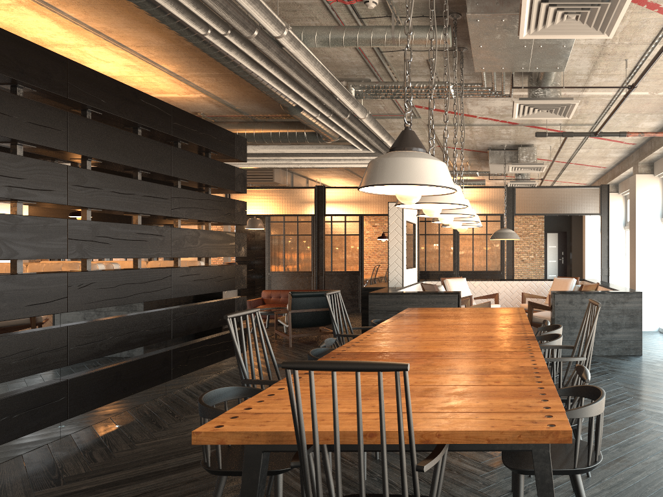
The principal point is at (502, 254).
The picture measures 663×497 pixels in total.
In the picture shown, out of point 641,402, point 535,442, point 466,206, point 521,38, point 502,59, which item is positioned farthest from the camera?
point 641,402

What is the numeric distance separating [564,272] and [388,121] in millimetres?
12056

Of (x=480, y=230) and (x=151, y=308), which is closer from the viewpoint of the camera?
(x=151, y=308)

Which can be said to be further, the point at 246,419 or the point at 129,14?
the point at 129,14

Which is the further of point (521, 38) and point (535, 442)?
point (521, 38)

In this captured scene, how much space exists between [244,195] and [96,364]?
24.9 feet

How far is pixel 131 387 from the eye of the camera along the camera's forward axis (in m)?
4.54

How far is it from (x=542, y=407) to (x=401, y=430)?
56 centimetres

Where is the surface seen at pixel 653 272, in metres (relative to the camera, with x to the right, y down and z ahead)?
(2.57, 0.32, 9.16)

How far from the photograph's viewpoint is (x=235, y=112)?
671cm

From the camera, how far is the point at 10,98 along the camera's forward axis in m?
3.42

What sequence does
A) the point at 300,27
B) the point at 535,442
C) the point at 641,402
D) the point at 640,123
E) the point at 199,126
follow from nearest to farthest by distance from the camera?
1. the point at 535,442
2. the point at 300,27
3. the point at 641,402
4. the point at 199,126
5. the point at 640,123

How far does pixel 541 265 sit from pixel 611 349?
29.6 ft

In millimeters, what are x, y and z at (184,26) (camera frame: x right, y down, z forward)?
(-2072, -1480, 3500)

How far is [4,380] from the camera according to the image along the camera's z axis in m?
3.39

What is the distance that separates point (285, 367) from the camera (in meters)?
1.47

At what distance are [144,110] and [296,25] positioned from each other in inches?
66.9

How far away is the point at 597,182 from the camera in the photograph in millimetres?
13096

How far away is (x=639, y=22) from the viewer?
4.15 metres

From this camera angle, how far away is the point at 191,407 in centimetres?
466

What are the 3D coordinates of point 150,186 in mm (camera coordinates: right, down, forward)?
(-3133, -604, 4793)

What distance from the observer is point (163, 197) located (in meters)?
4.98

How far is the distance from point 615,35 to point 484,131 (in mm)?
3639
